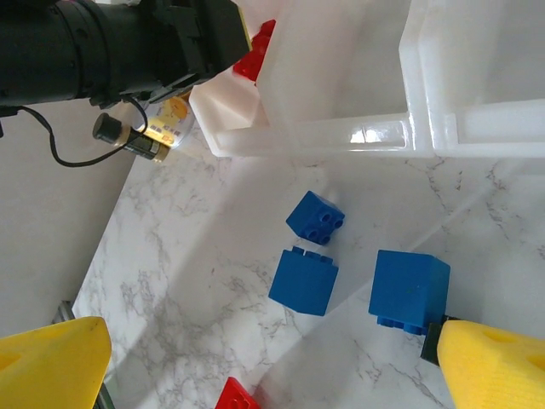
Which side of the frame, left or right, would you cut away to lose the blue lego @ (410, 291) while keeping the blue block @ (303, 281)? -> right
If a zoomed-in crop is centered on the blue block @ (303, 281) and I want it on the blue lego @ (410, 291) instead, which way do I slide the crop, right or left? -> right
